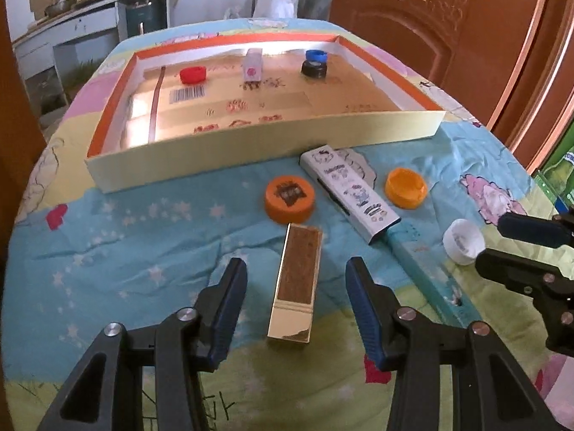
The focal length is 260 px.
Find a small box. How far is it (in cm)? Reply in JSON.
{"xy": [253, 68], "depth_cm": 24.1}
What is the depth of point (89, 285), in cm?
10.4
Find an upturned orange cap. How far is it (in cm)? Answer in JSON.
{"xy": [406, 188], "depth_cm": 17.0}
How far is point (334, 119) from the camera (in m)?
0.17
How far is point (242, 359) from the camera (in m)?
0.10
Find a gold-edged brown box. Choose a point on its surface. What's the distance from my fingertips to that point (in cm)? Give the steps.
Where the fingertips would meet: pixel (297, 264), depth ≈ 13.1 cm
Gold-edged brown box: pixel (298, 273), depth ≈ 11.5 cm
Forward = object depth − fingertip depth = 11.5 − 13.1 = -1.6 cm
Right of the fingertips ≈ 0.1 cm
Down from the fingertips ≈ 0.0 cm
Total distance = √(forward² + right² + down²) = √((-1.6)² + 0.1² + 0.0²) = 1.6 cm
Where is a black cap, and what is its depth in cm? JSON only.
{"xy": [314, 70], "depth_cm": 27.1}
